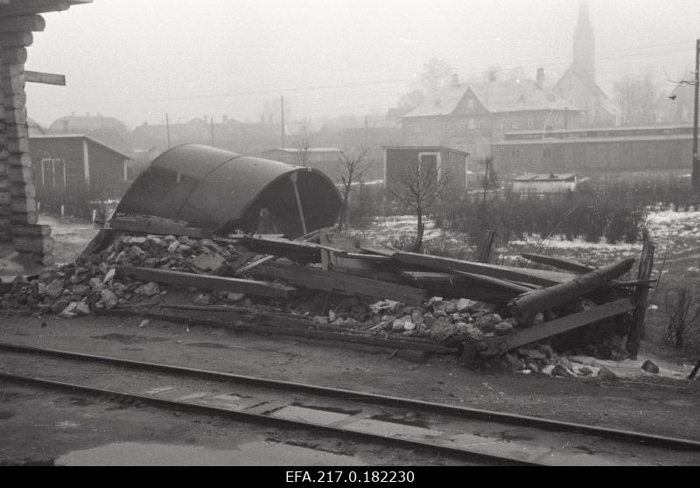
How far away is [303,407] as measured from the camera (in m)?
6.96

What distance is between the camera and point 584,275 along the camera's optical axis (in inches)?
370

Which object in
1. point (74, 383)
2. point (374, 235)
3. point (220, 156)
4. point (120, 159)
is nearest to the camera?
point (74, 383)

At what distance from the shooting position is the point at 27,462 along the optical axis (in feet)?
18.0

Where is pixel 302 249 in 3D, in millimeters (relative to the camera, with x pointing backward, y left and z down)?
(-11148, 731, 87)

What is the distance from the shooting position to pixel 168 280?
1187 centimetres

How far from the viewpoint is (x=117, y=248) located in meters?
13.3

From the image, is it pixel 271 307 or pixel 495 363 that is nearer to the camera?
pixel 495 363

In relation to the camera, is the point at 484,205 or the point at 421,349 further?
the point at 484,205

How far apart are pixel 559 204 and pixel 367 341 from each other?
18474 mm

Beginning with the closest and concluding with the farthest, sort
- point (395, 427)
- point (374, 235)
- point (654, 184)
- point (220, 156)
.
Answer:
point (395, 427), point (220, 156), point (374, 235), point (654, 184)

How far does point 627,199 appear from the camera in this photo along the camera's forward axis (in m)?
27.8

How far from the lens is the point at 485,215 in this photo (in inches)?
960

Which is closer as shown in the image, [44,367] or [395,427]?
[395,427]

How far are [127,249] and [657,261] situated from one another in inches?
541

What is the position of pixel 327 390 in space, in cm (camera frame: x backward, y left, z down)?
(-732, 22, 148)

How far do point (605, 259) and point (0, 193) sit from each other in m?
14.8

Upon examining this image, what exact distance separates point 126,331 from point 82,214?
65.7ft

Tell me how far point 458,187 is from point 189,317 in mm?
30356

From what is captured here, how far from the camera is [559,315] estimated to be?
9391mm

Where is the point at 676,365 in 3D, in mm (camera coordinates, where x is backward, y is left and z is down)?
(-9820, -4412, 1636)

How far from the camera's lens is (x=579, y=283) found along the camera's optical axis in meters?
9.16

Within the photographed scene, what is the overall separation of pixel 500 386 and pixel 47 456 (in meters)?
4.52
